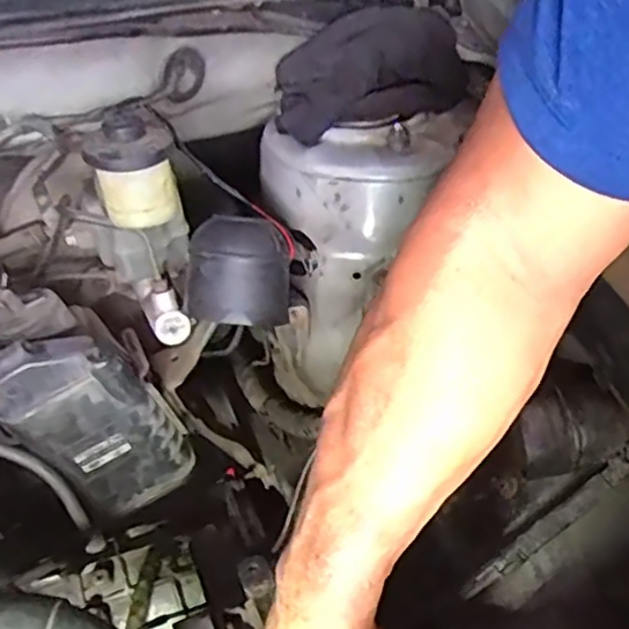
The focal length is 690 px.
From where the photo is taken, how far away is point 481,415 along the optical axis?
33.9cm

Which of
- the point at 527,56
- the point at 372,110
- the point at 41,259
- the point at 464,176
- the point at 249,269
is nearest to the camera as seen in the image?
the point at 527,56

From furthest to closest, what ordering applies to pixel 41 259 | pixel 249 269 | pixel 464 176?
pixel 41 259 > pixel 249 269 > pixel 464 176

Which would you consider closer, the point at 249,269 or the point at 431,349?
the point at 431,349

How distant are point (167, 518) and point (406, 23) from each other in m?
0.503

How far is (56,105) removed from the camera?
53.2cm

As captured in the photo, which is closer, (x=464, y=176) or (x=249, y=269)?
(x=464, y=176)

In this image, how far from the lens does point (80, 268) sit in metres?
0.685

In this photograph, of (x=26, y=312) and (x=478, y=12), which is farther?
(x=478, y=12)

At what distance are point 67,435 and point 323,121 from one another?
30.9cm

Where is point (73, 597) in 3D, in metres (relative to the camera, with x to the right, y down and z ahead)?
(-0.217, 0.258, 0.628)

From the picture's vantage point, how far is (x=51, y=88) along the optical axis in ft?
1.705

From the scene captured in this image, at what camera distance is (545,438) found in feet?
1.515

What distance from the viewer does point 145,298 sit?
1.965 feet

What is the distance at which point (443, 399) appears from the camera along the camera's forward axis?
33.4cm

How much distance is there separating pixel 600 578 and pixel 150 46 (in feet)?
1.694

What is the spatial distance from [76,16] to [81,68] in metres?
0.032

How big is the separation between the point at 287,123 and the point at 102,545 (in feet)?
1.401

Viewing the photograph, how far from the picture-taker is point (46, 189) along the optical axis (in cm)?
61.9

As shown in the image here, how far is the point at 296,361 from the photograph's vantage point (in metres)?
0.642

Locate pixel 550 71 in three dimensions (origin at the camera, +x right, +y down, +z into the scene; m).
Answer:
(0.093, -0.094, 0.275)

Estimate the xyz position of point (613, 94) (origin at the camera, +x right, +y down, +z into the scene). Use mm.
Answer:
(112, -81, 259)

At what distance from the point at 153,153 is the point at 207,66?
0.494 ft
